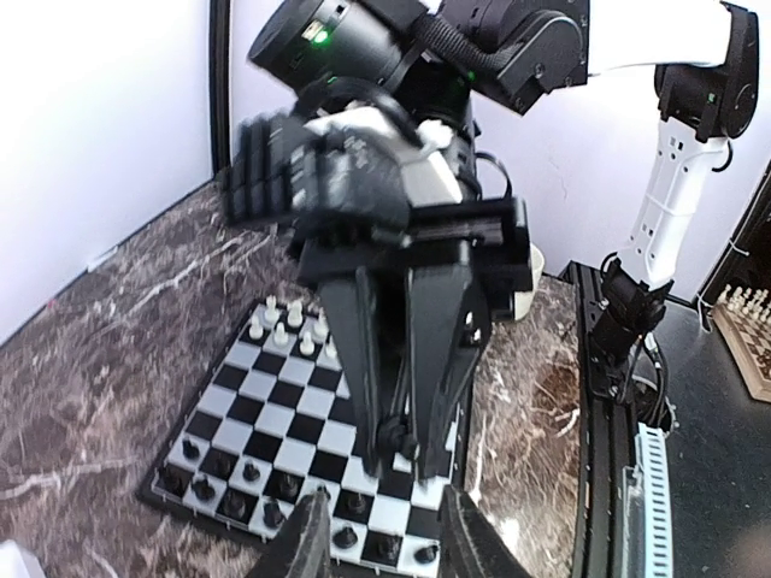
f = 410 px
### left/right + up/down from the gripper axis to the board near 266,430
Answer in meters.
left: 0.106 m and down: 0.182 m

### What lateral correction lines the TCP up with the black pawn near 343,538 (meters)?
left: 0.029 m

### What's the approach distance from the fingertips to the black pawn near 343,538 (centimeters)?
12.5 cm

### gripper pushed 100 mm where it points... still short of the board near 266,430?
yep

